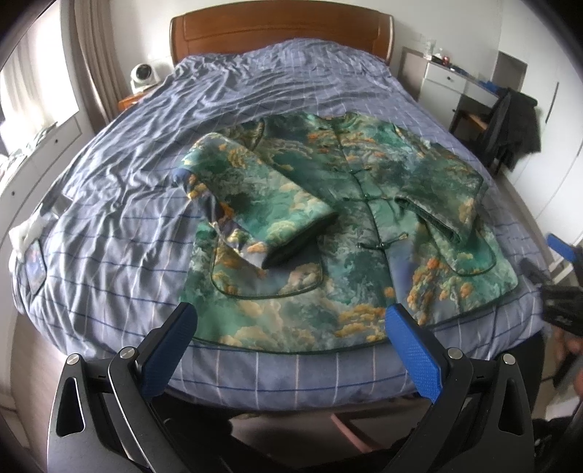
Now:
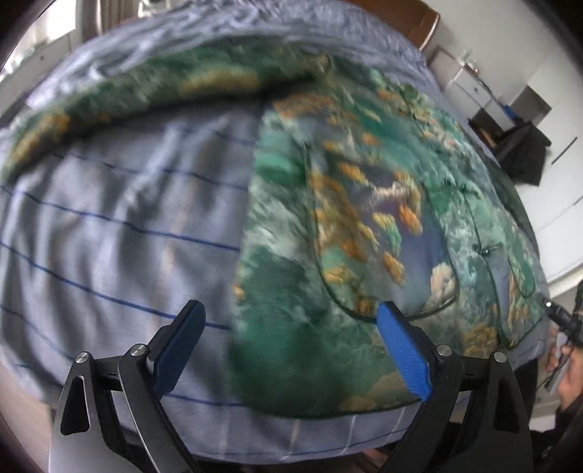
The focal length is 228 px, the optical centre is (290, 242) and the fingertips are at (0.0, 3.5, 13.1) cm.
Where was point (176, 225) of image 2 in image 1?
[165, 265]
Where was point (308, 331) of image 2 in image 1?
[202, 300]
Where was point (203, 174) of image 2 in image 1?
[176, 239]
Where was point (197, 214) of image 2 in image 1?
[173, 259]
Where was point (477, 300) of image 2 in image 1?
[352, 285]
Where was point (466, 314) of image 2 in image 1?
[338, 297]
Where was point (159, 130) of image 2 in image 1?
[155, 218]
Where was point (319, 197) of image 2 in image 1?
[219, 241]
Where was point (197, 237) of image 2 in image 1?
[173, 269]
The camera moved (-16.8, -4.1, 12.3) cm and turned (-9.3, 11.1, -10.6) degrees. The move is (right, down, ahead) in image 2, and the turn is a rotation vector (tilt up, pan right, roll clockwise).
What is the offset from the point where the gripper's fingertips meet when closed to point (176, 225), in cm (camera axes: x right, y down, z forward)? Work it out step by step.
Match in image 1: (165, 265)
Lens distortion: too large to triangulate
Depth by eye ≈ 13.8 cm
Right of the camera ≈ -7.6 cm
Down from the camera ≈ -1.2 cm
From the fingertips = (right, down, depth) - fingertips = (-7.6, -1.2, 13.8) - (0.0, 3.5, 13.1) = (-7.6, -4.7, 0.7) cm
Would closing now pinch that exact spot? no
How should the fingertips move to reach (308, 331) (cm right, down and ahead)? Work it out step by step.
Match in image 1: (202, 300)
Lens distortion: too large to triangulate
Depth by eye ≈ 11.3 cm
Right of the camera ≈ 1.0 cm
Down from the camera ≈ 4.7 cm
From the fingertips = (right, down, depth) - fingertips = (1.0, 4.7, 11.3) - (0.0, 3.5, 13.1) = (1.0, 1.2, -1.8) cm
Would closing now pinch that exact spot? yes
